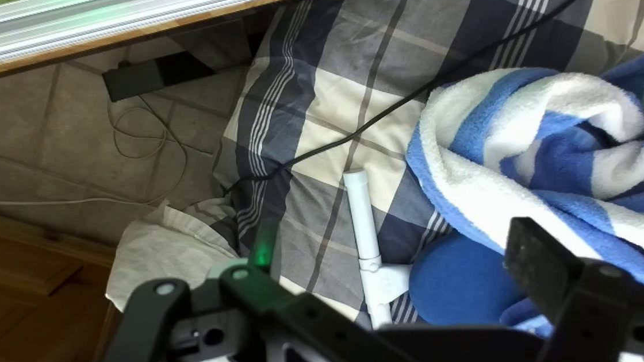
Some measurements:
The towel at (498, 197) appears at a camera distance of 0.446 m.
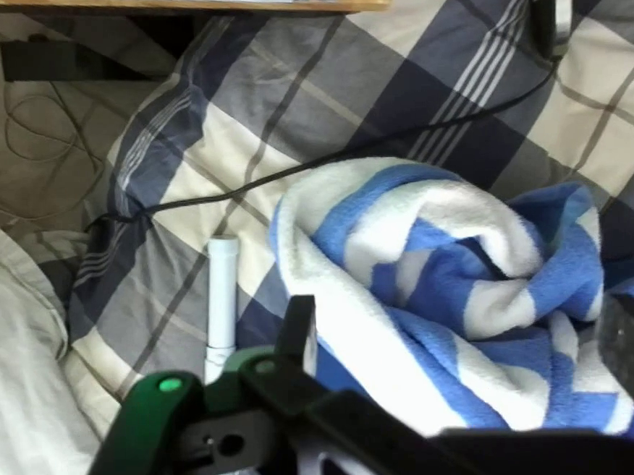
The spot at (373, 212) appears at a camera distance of 0.456 m.
